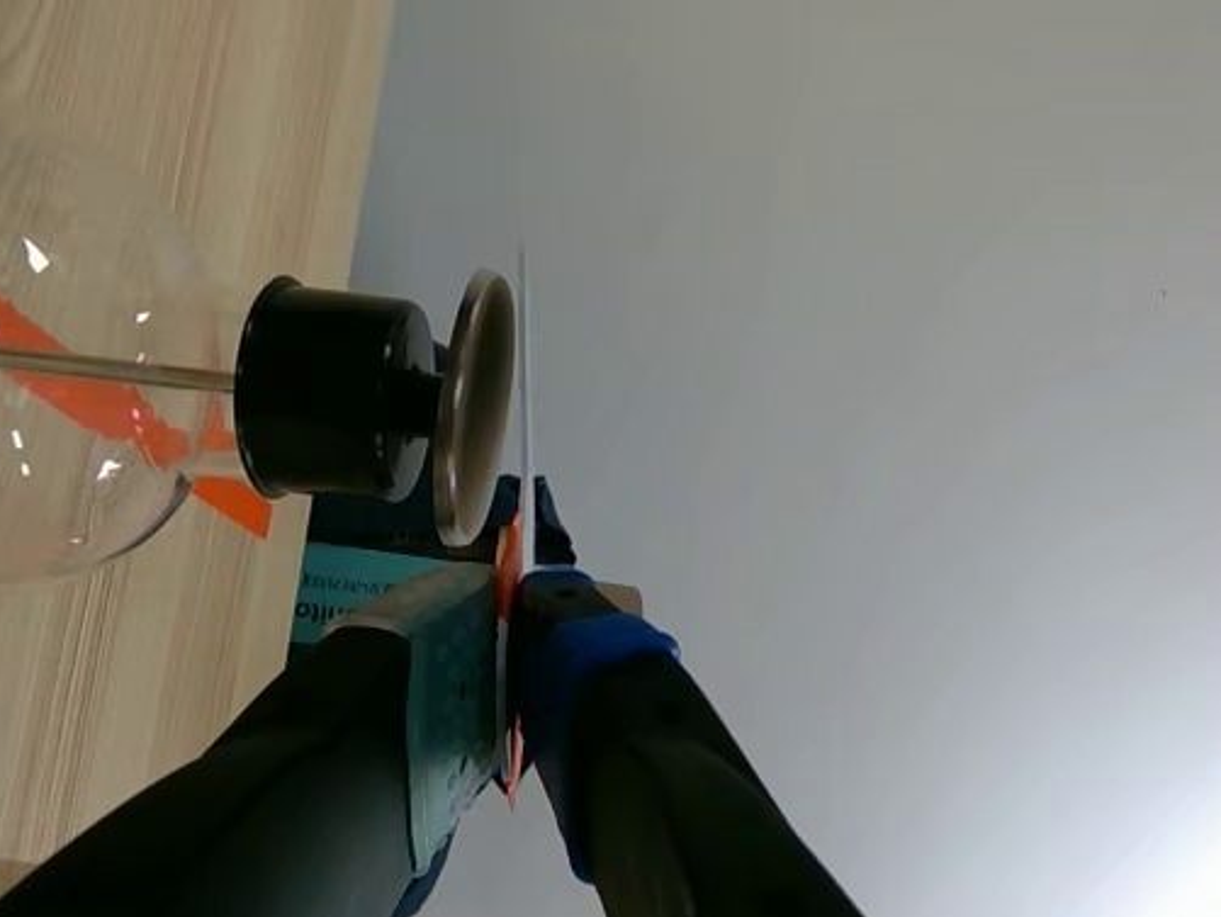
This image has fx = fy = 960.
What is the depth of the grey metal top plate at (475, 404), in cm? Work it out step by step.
Physical size ≈ 4.6 cm
Edges: (451, 546), (496, 275)
Apparent size = √((496 − 451)² + (546 − 275)²) = 275 px
Distance from the camera = focal length × physical size / apparent size = 960 × 4.6 / 275 = 16.1 cm
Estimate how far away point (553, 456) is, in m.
1.123
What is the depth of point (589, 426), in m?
1.104
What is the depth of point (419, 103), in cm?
95.1
